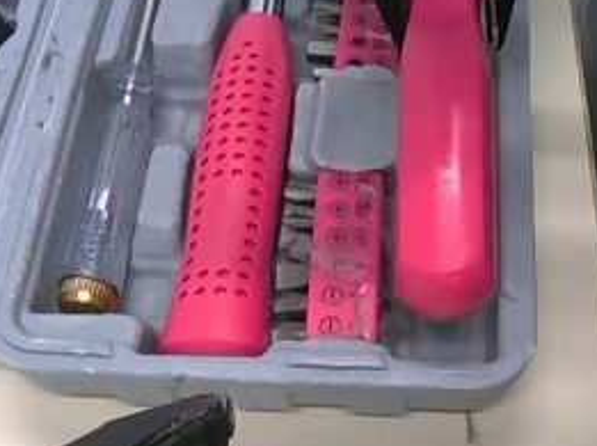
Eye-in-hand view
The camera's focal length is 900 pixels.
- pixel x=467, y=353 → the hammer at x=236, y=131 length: 8 cm
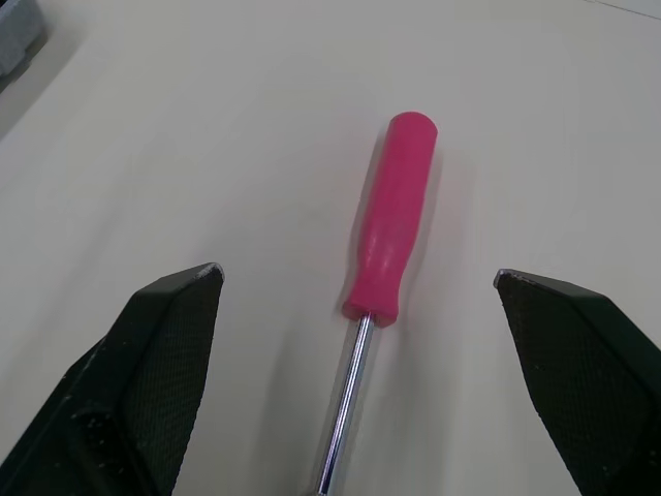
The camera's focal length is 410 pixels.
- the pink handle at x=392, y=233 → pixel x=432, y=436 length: 7 cm
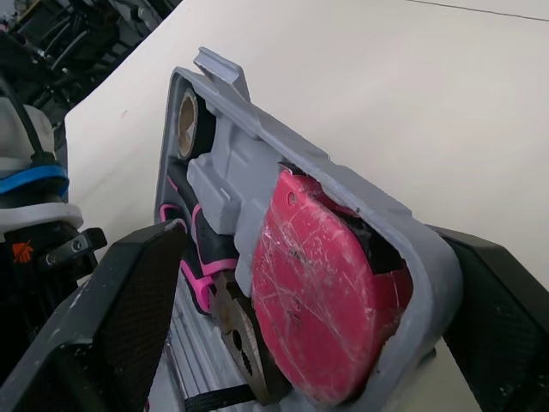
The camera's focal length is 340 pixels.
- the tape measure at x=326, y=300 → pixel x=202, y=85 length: 9 cm
